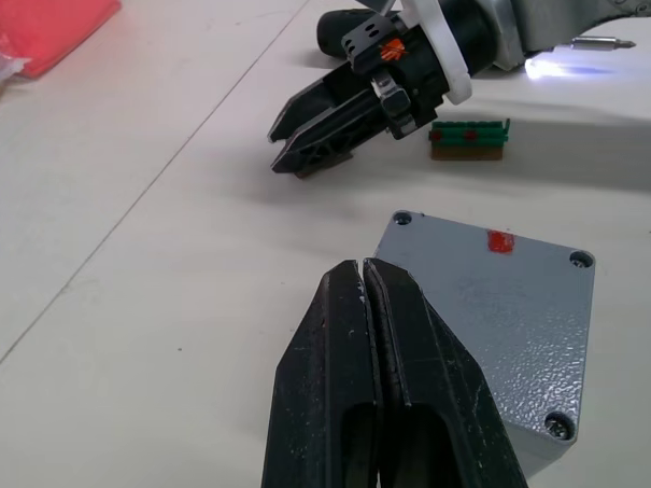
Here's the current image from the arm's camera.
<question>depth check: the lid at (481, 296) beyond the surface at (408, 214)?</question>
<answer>no</answer>
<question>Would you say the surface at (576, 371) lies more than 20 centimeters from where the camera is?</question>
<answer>no</answer>
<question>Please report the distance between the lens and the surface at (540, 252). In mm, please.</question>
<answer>149 millimeters</answer>
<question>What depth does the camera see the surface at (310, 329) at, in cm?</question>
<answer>7.2 centimeters</answer>
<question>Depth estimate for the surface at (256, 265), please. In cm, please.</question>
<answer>23.6 centimeters</answer>
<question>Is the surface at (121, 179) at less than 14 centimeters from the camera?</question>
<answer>no</answer>
